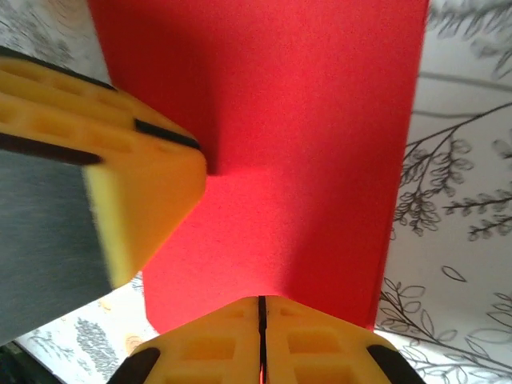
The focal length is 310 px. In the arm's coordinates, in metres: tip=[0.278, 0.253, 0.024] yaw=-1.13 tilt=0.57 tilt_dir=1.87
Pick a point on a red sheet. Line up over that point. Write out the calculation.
Red sheet: pixel (292, 91)
Spot straight below the gripper: (283, 286)
Error right in the image ≈ 0.002 m
Error up in the image ≈ 0.062 m
Image right, in the arm's axes = (cos(yaw), sin(yaw)) = (cos(-1.13), sin(-1.13)) = (0.427, -0.904)
Image up, in the arm's axes = (-sin(yaw), cos(yaw)) = (0.904, 0.427)
Move = error right × image right + error up × image up = 0.002 × (0.427, -0.904) + 0.062 × (0.904, 0.427) = (0.057, 0.025) m
Target = tip + move = (0.278, 0.253) + (0.057, 0.025) = (0.335, 0.278) m
Length of the move = √(0.057² + 0.025²) = 0.062 m
Lined up before moving (within 0.02 m)? 0.062 ≥ 0.02, so no
